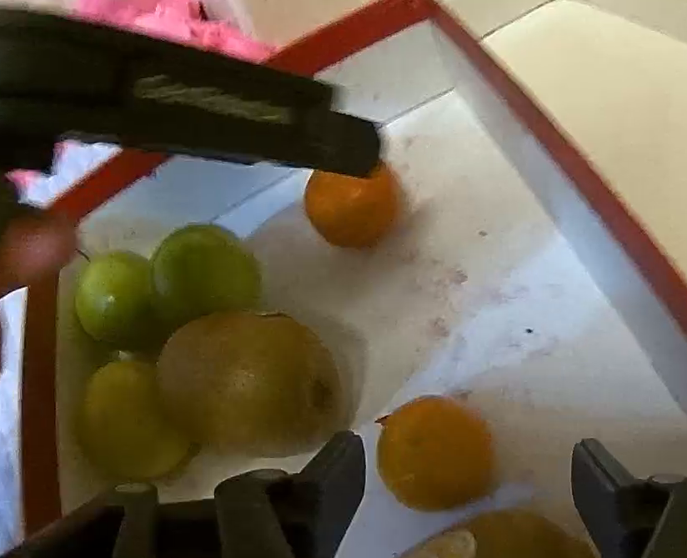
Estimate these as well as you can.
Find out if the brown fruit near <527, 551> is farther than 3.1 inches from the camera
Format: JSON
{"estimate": true}
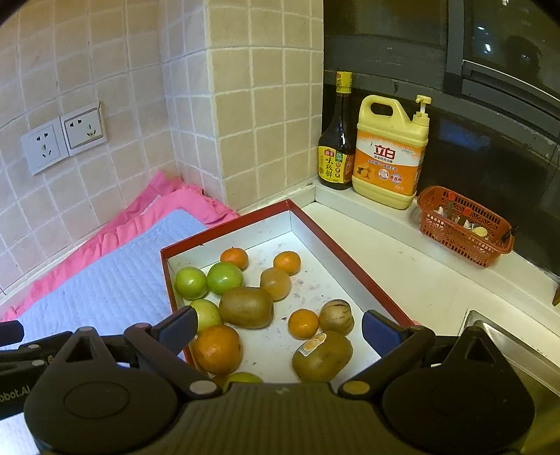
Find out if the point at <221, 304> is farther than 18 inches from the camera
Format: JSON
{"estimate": false}
